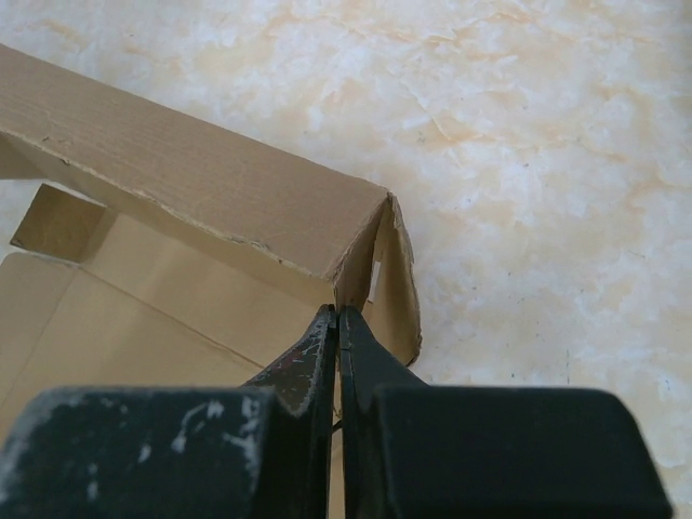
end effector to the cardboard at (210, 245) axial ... 16 cm
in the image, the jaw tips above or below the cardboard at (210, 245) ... below
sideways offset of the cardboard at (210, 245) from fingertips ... 11 cm to the left
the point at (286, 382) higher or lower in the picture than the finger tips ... lower
